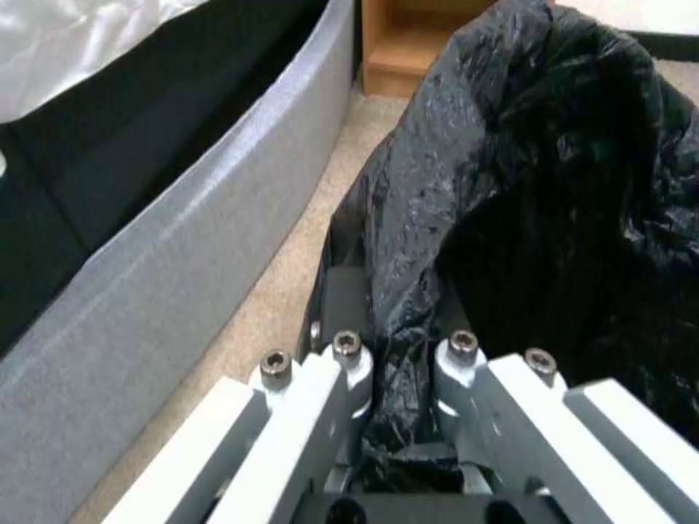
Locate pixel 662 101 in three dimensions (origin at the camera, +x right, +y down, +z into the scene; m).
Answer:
(0.110, -0.042, 0.124)

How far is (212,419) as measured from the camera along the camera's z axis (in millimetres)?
74

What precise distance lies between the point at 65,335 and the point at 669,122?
1.510 feet

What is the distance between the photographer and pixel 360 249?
0.122 metres

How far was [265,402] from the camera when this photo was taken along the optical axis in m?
0.086

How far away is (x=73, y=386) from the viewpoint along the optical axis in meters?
0.364

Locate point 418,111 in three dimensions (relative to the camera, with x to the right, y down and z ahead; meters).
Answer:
(0.023, -0.038, 0.119)

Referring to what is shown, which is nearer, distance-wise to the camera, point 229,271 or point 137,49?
point 137,49

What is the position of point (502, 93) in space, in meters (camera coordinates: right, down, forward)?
(0.053, -0.043, 0.122)

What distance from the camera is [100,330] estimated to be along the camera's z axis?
0.373 metres

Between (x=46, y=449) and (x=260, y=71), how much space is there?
0.452 m

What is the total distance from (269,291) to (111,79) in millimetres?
312

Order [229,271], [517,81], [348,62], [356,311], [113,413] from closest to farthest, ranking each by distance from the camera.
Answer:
[356,311] → [517,81] → [113,413] → [229,271] → [348,62]

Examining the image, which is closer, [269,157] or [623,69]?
[623,69]

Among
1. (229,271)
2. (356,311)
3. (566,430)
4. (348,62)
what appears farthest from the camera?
(348,62)

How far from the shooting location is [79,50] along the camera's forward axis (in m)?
0.298

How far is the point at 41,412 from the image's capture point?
34.3cm

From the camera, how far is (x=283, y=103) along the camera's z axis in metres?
0.564

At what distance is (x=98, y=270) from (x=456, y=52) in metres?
0.403

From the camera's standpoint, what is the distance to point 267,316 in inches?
21.97

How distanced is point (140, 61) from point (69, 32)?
90mm

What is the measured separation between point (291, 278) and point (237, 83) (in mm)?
241

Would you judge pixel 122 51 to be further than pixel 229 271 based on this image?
No
